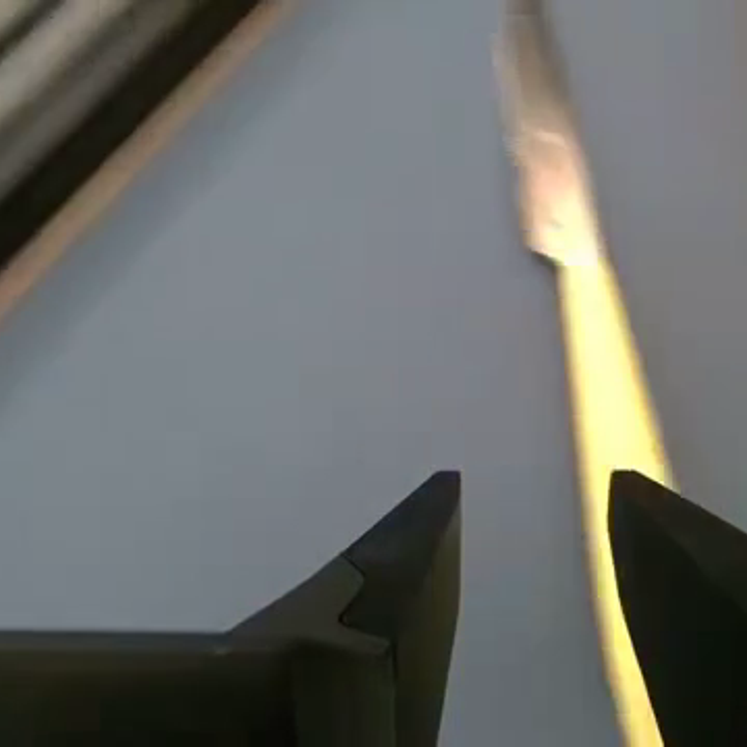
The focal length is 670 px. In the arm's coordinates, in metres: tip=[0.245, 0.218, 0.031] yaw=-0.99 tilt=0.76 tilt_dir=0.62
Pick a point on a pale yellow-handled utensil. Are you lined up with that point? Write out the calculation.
Pale yellow-handled utensil: at (619, 445)
Spot straight below the gripper: (524, 546)
Error right in the picture: about 0.022 m
Error up in the picture: about 0.023 m
Picture right, in the arm's axes = (cos(yaw), sin(yaw)) = (cos(-0.99), sin(-0.99)) = (0.549, -0.836)
Picture up, in the arm's axes = (-sin(yaw), cos(yaw)) = (0.836, 0.549)
Move = error right * picture right + error up * picture up = 0.022 * (0.549, -0.836) + 0.023 * (0.836, 0.549) = (0.031, -0.006) m
New position = tip + move = (0.245, 0.218) + (0.031, -0.006) = (0.276, 0.212) m
Length of the move = sqrt(0.031^2 + (-0.006)^2) = 0.032 m
Lined up (within 0.02 m)? 0.032 >= 0.02, so no
